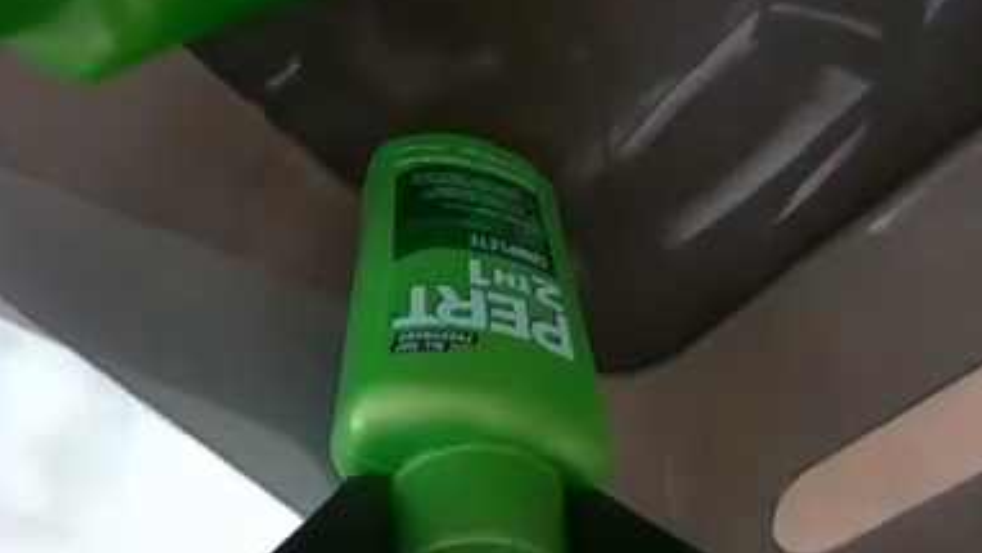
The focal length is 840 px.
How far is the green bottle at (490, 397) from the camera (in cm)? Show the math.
Real size ≈ 3.5 cm
Endpoints: (342, 378), (602, 413)
Size in the image = √((602 − 342)² + (413 − 378)²) = 262 px
Distance from the camera = focal length × real size ÷ size in the image = 840 × 3.5 ÷ 262 = 11.2 cm
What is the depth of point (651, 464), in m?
0.21
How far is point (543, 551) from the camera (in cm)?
9.2
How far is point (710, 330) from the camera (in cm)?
18.8
